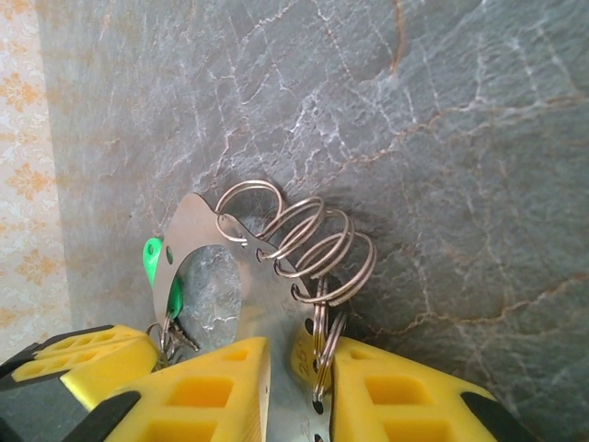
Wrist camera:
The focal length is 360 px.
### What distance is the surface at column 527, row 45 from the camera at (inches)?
About 2.4 inches.

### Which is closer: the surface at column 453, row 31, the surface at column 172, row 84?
The surface at column 453, row 31.

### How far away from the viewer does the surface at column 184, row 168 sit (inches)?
About 6.8 inches.

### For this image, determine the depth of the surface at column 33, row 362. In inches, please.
About 7.1 inches.

